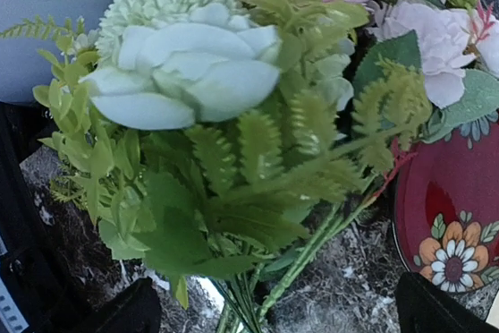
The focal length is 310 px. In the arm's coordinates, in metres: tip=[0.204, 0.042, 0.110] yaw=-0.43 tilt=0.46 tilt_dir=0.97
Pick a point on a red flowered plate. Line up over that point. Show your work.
Red flowered plate: at (469, 200)
Going straight down, the gripper lands at: (265, 222)
Error right in the picture ≈ 0.153 m
Error up in the picture ≈ 0.004 m
Picture right, in the arm's axes = (cos(yaw), sin(yaw)) = (cos(-0.43), sin(-0.43)) = (0.909, -0.417)
Picture up, in the arm's axes = (-sin(yaw), cos(yaw)) = (0.417, 0.909)
Move = error right × picture right + error up × picture up = 0.153 × (0.909, -0.417) + 0.004 × (0.417, 0.909) = (0.141, -0.060) m
Goal = tip + move = (0.204, 0.042) + (0.141, -0.060) = (0.345, -0.018) m
Length of the move = √(0.141² + (-0.060)²) = 0.153 m
Already lined up (within 0.02 m)? 0.153 ≥ 0.02, so no
